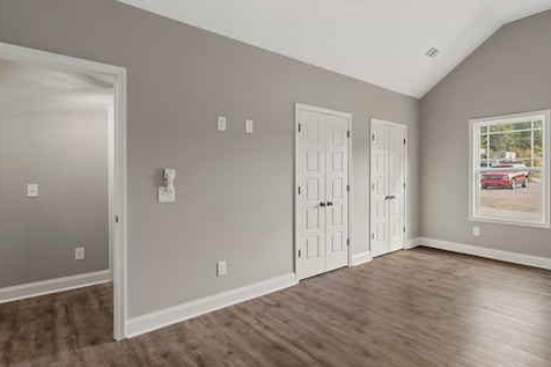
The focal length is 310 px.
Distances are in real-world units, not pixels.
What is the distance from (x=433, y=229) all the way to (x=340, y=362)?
416 cm

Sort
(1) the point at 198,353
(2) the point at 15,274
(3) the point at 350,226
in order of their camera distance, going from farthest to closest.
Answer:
(3) the point at 350,226, (2) the point at 15,274, (1) the point at 198,353

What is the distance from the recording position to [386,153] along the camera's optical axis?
5066 millimetres

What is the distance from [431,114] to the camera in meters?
5.52

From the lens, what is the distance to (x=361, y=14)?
3.51 metres

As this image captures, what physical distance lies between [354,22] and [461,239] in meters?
3.90

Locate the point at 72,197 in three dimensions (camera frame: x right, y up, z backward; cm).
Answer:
(-239, -16, -383)

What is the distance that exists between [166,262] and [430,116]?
16.4ft

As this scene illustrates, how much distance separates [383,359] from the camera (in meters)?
2.21

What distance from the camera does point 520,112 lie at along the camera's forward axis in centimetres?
444

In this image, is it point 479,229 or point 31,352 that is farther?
point 479,229

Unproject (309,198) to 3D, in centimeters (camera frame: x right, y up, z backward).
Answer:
(45, -19, -397)

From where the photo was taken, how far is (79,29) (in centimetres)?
245

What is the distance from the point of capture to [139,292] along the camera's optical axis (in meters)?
2.71

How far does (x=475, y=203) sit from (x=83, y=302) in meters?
5.58

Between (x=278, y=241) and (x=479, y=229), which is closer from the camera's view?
(x=278, y=241)

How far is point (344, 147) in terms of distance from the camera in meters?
4.40

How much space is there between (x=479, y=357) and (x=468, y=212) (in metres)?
3.42

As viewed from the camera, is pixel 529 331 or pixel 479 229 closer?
pixel 529 331

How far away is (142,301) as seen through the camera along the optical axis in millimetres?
2729

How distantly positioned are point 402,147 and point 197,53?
3820mm

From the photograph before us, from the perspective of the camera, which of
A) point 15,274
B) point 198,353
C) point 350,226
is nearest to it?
point 198,353

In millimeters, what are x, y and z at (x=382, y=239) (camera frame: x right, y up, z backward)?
(1759, -907, -5039)
